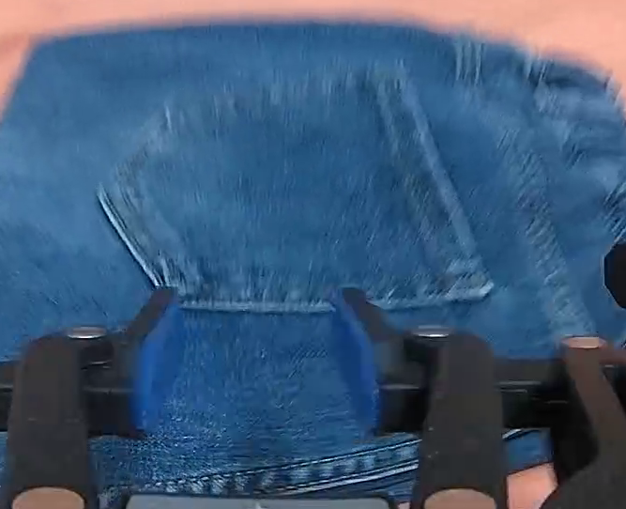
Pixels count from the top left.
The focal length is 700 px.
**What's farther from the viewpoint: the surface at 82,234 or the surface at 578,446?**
the surface at 82,234

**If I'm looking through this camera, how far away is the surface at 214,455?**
around 19.8 cm

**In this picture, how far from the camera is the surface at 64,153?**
around 26.3 cm

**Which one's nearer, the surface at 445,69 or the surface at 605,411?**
the surface at 605,411

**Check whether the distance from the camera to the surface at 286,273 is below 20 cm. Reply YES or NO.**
NO

